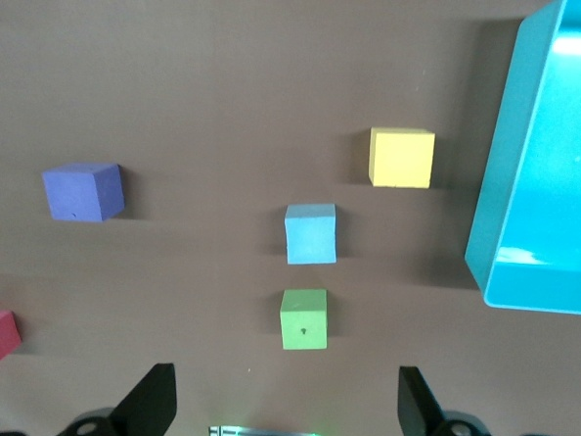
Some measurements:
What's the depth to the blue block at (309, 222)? 448 mm
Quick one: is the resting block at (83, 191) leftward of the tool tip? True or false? true
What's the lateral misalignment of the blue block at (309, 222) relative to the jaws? right by 7 mm
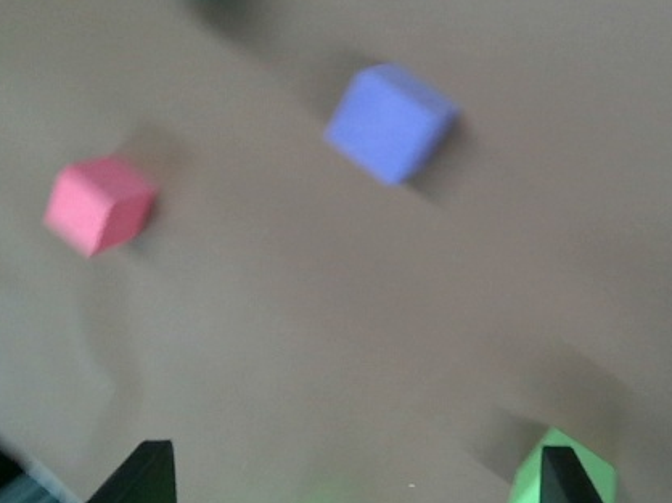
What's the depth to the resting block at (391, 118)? 431 mm
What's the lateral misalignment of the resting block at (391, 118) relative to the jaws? right by 5 mm
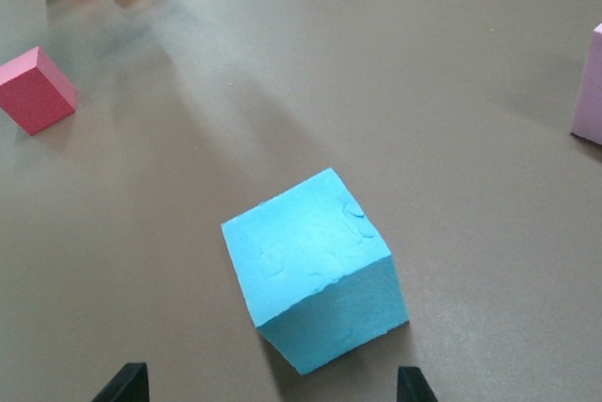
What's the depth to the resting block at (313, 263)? 173 mm
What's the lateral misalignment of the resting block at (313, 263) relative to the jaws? right by 15 mm
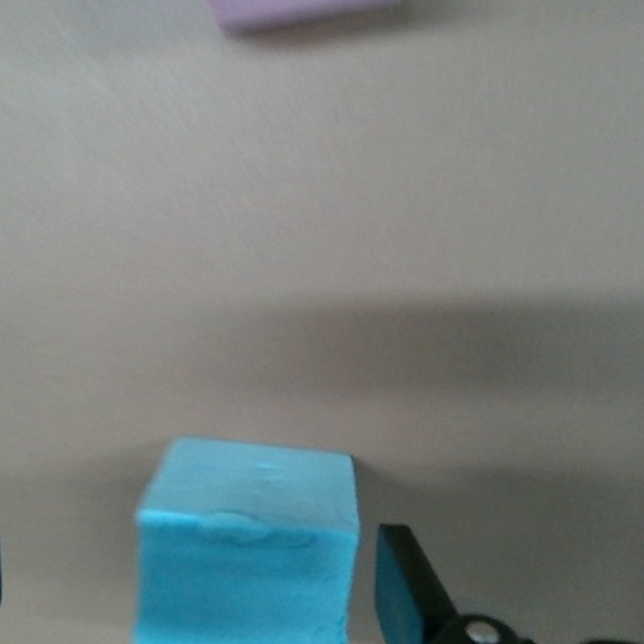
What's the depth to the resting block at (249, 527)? 171 mm
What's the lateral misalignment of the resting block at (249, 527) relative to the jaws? right by 14 mm
